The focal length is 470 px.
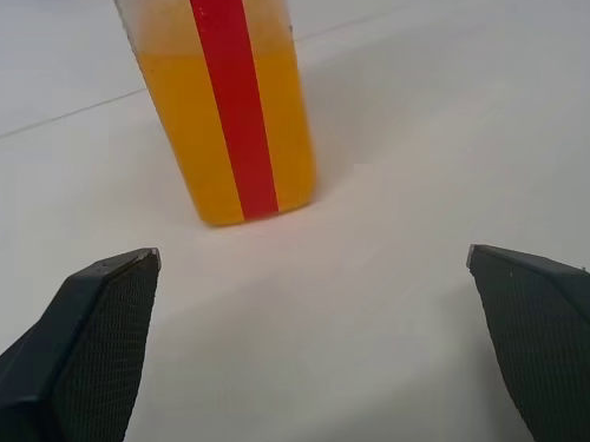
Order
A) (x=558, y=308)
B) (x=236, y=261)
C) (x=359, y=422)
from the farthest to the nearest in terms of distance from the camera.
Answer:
(x=236, y=261)
(x=359, y=422)
(x=558, y=308)

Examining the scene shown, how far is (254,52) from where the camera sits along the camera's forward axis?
0.400ft

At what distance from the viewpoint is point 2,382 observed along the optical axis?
0.058 m

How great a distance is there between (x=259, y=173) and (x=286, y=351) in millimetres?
56

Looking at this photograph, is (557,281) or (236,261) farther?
(236,261)

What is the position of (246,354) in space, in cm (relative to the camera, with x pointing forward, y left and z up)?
(11.4, 1.2, -3.3)

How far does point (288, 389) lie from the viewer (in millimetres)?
108

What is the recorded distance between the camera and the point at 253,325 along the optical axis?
121 millimetres

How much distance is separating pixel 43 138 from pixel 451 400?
210 mm

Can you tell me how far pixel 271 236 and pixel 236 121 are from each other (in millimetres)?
38

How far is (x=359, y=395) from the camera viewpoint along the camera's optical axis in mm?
106

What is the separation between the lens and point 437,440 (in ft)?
0.316

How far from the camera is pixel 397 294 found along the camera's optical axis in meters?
0.124

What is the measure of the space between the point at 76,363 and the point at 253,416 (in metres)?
0.052

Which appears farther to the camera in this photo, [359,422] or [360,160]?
[360,160]

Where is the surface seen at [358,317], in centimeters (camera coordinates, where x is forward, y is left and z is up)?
(12.0, -1.6, -2.5)

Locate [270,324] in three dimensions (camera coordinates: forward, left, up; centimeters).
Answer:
(12.1, 0.6, -2.7)

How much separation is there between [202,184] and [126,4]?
5.4cm

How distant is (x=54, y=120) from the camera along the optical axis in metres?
0.229

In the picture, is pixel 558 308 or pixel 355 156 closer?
pixel 558 308

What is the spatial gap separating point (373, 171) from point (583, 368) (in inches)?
4.09

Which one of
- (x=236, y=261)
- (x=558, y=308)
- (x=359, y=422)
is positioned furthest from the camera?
(x=236, y=261)

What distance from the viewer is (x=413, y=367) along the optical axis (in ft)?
0.356
